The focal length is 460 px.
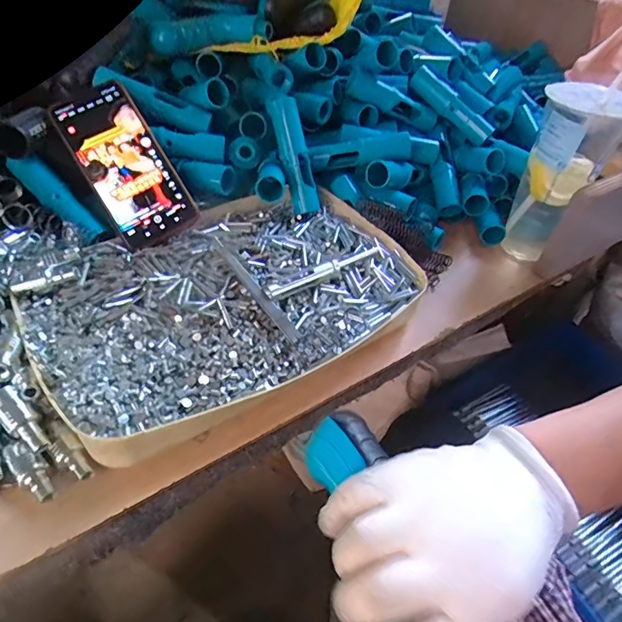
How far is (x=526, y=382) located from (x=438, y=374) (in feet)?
0.447

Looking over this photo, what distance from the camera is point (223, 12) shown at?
53.7cm

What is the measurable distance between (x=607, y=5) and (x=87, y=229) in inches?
31.02

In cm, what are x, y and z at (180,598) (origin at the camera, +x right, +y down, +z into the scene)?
(-22.8, 50.1, 79.8)

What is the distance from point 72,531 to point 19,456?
0.067 m

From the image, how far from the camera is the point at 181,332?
0.369 m

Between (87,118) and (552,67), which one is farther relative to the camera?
(552,67)

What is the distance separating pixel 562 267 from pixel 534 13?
476 millimetres

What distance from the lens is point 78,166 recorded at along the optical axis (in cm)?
44.3

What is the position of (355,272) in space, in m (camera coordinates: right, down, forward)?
(0.044, -0.038, 0.449)

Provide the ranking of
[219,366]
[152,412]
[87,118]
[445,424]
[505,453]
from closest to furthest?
[505,453]
[152,412]
[219,366]
[87,118]
[445,424]

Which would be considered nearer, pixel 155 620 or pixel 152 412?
pixel 152 412

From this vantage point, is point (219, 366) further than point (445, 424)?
No

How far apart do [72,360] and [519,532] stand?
30.6cm

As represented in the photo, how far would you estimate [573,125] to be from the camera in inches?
17.08

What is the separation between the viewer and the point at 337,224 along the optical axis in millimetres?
503

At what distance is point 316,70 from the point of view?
1.723 feet

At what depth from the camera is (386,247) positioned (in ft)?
1.558

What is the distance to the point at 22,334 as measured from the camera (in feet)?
1.175

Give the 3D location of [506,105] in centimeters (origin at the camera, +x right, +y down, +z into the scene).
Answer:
(26.7, -28.0, 62.5)

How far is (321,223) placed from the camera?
1.649 ft

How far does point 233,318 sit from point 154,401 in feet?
0.329

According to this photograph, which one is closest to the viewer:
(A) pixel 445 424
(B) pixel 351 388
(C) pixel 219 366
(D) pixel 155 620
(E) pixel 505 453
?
(E) pixel 505 453
